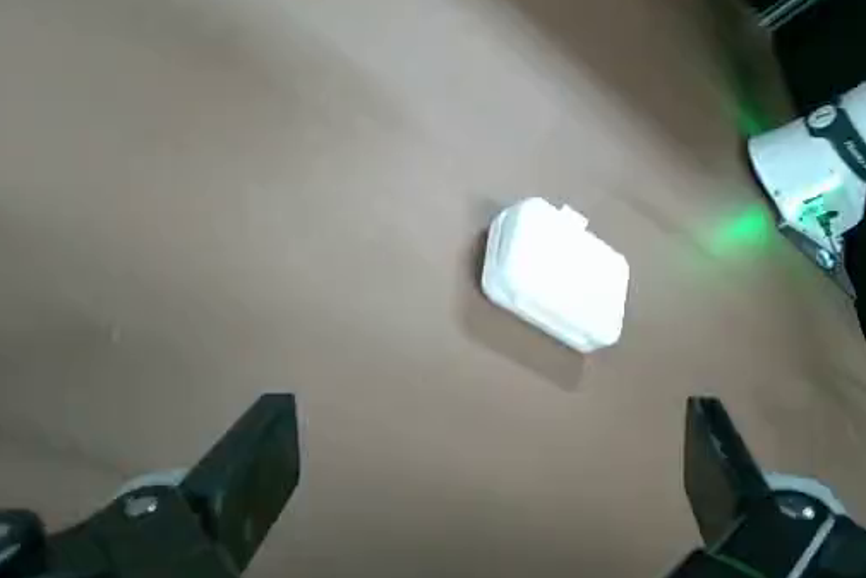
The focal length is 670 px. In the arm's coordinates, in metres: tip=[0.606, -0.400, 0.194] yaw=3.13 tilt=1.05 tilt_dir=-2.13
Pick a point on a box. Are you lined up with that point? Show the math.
Box: at (558, 273)
Spot straight below the gripper: (195, 547)
Gap right in the image ≈ 0.169 m
Gap up in the image ≈ 0.191 m
Image right, in the arm's axes = (cos(yaw), sin(yaw)) = (cos(3.13), sin(3.13)) = (-1.000, 0.012)
Image up, in the arm's axes = (-sin(yaw), cos(yaw)) = (-0.012, -1.000)
Move = gap right × image right + gap up × image up = 0.169 × (-1.000, 0.012) + 0.191 × (-0.012, -1.000) = (-0.171, -0.189) m
Goal = tip + move = (0.606, -0.400) + (-0.171, -0.189) = (0.435, -0.589) m
Distance to move = √((-0.171)² + (-0.189)²) = 0.255 m
Lined up (within 0.02 m)? 0.255 ≥ 0.02, so no
